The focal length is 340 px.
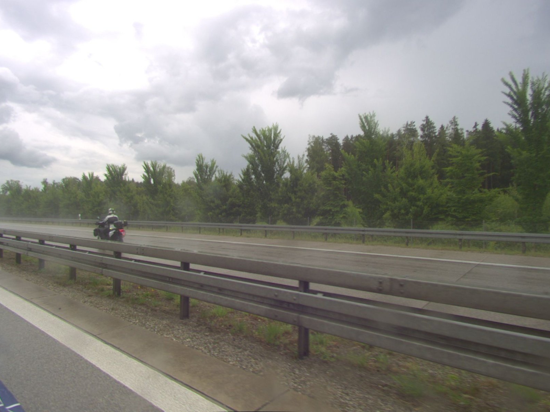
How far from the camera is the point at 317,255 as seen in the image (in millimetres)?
12219

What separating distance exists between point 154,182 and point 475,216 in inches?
1043

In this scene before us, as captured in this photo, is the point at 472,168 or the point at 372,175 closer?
the point at 472,168

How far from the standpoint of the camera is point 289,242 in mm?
17213

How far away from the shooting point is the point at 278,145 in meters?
24.3

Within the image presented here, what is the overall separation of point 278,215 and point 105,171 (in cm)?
2330

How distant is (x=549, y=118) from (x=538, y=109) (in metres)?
0.59

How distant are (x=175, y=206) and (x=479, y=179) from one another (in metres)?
23.4

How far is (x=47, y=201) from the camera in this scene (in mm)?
47741

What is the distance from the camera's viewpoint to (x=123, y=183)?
37514 mm

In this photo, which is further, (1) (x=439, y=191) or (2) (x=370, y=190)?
(2) (x=370, y=190)

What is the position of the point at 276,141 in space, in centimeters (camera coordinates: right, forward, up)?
(7, 2426, 441)

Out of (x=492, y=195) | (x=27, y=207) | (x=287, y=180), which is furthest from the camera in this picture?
(x=27, y=207)

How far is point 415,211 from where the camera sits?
1744 cm

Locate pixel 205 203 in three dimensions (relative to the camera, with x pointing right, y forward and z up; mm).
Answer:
(-5671, 27387, 175)

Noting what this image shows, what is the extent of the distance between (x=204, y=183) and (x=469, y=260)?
21513mm

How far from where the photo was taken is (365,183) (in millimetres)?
20076

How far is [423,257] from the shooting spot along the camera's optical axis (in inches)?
460

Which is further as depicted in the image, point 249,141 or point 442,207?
point 249,141

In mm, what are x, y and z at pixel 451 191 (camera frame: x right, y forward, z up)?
(8483, 17014, 681)

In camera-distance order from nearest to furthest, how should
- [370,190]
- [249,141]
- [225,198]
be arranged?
1. [370,190]
2. [249,141]
3. [225,198]

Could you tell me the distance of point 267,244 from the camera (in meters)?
15.8

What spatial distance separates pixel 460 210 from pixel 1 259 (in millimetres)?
18735
